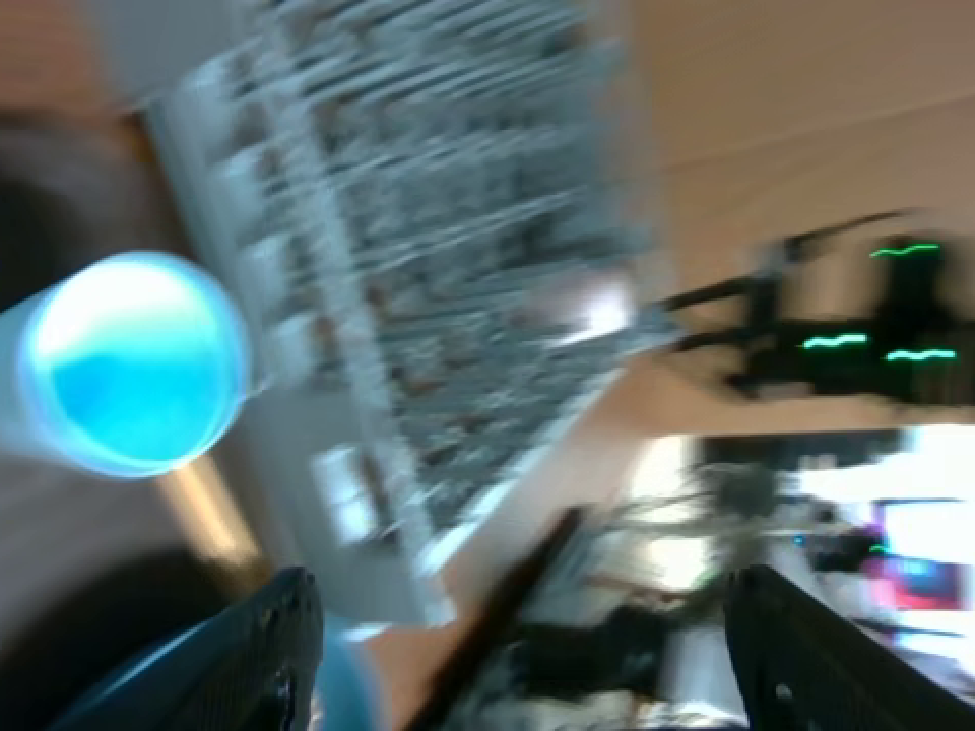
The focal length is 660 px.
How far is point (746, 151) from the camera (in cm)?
84.8
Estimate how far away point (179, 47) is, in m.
0.292
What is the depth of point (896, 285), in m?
0.494
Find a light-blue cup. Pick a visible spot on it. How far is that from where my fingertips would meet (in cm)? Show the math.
Where the fingertips would meet: pixel (520, 599), depth ≈ 9.5 cm
Light-blue cup: pixel (100, 378), depth ≈ 27.1 cm
Forward = object depth - fingertip depth = 27.1 - 9.5 = 17.6 cm
Right of the fingertips ≈ -17.6 cm
Down from the fingertips ≈ -2.8 cm
Straight-line distance = √(forward² + right² + down²) = √(17.6² + (-17.6)² + (-2.8)²) = 25.0 cm
